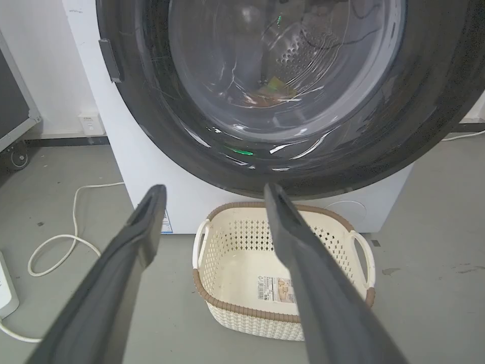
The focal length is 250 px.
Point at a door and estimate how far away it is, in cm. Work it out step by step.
Position in the image: (442, 100)
Endpoints: (123, 100), (477, 100)
Apparent size = 477 - 123 = 354 px
Physical size: about 51.4 cm
Distance from the camera = focal length * physical size / apparent size = 250 * 51.4 / 354 = 36.3 cm
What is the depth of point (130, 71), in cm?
38.0
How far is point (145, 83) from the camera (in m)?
0.39
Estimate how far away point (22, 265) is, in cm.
66.1
